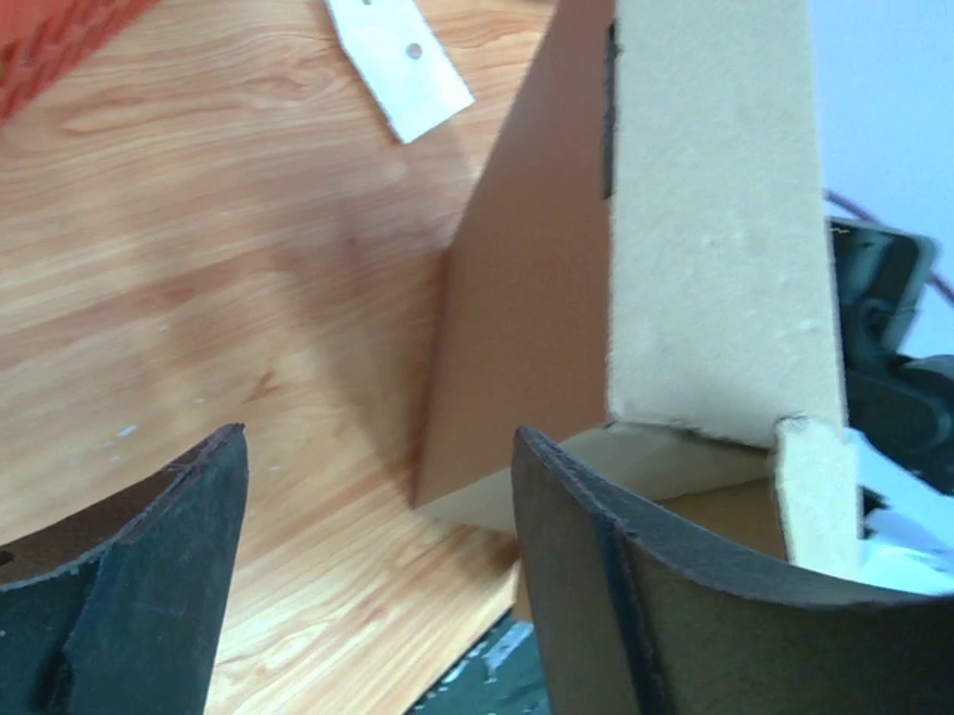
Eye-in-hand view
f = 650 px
distance left right from fingers to the cardboard at pixel x=638, y=334? Roughly is fine.
Answer:
69 millimetres to the right
How far forward is the cardboard at pixel x=638, y=334, measured from the fingertips along where the gripper points? Roughly is fine.
Answer:
~33 millimetres
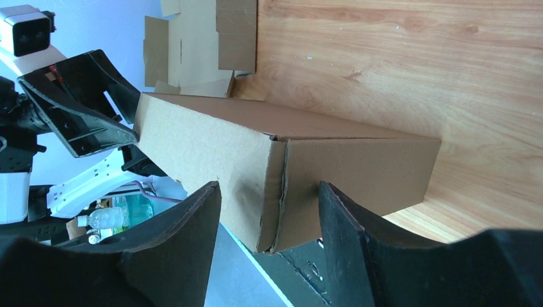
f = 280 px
distance left right from fingers to the cardboard at pixel x=260, y=146? Roughly is fine.
Answer:
2 millimetres to the right
How far forward is the cardboard at pixel x=260, y=146, measured from the fingertips along where the gripper points? Roughly is fine.
Answer:
~5 millimetres
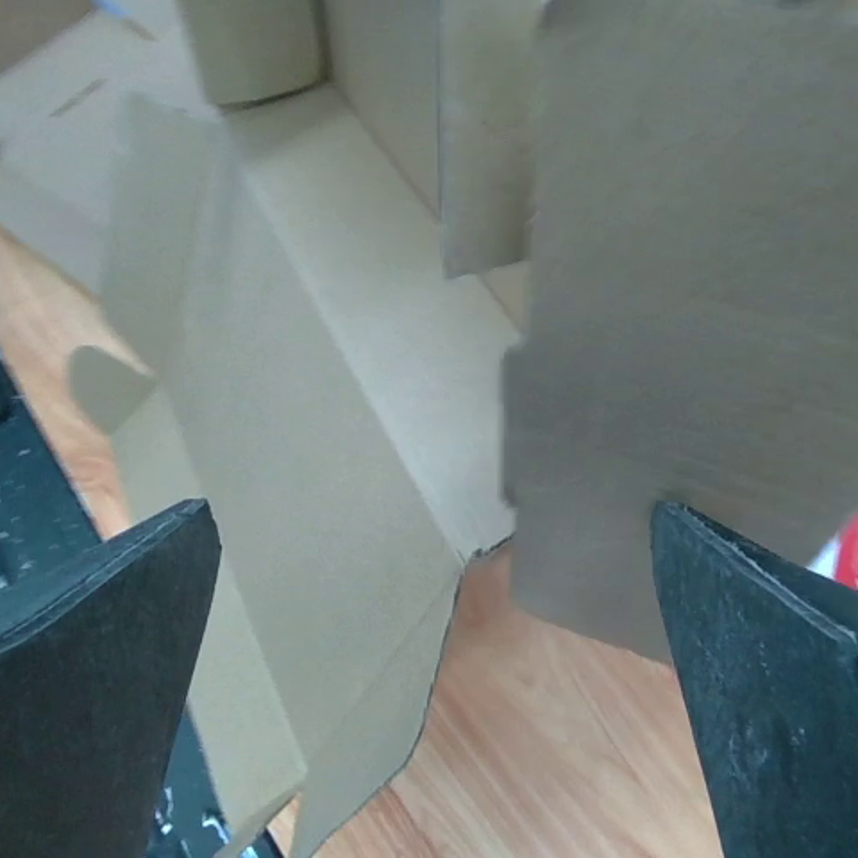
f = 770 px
distance left right from fingers to the cardboard at pixel x=306, y=415? Roughly is fine.
Answer:
52 millimetres to the left
How far forward is the cardboard at pixel x=306, y=415, measured from the fingertips along where the gripper points? Roughly is fine.
Answer:
~133 millimetres
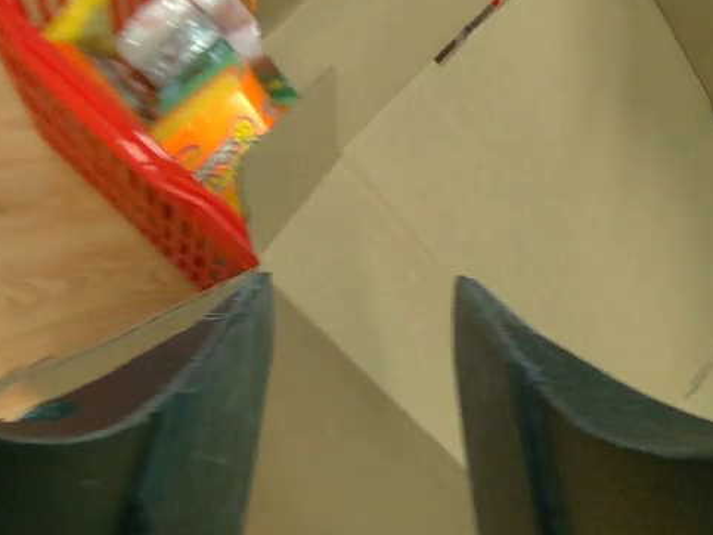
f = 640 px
distance left right from fingers to the box at pixel x=536, y=167? Roughly is fine.
Answer:
82 millimetres to the right
How far forward is the box at pixel x=536, y=167, measured from the fingertips along where the gripper points? Roughly is fine.
Answer:
~128 millimetres
